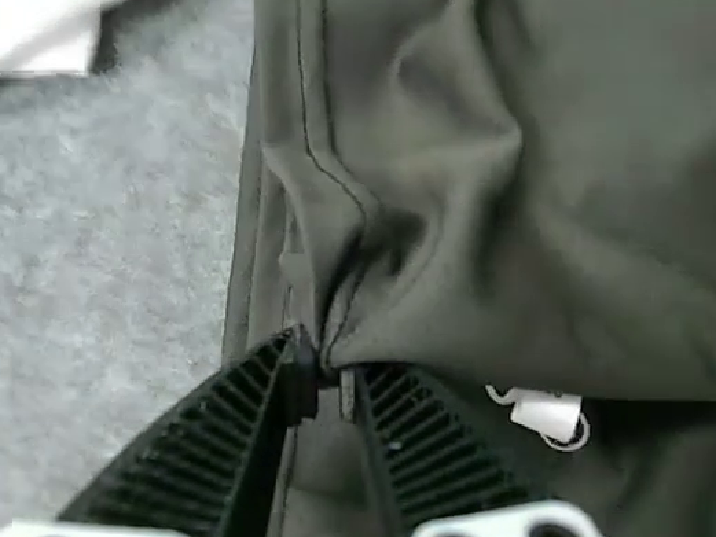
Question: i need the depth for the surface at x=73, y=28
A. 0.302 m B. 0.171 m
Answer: B

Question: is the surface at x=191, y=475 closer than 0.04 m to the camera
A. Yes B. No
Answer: B

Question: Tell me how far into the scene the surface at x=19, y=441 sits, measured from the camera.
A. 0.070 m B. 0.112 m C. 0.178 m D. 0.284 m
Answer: C

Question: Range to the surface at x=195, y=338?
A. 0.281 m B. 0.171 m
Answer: B

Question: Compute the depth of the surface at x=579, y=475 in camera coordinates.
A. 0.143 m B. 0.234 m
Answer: A

